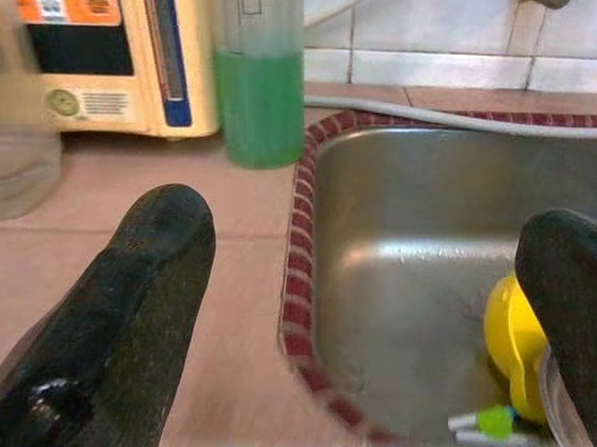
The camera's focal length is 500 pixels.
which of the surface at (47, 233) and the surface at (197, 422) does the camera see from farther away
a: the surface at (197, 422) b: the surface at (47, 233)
b
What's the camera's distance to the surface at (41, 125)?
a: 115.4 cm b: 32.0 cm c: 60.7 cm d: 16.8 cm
b
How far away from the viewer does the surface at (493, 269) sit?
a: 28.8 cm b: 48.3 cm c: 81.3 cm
b
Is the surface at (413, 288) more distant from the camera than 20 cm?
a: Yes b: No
a
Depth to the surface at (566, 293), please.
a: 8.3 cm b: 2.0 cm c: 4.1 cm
a
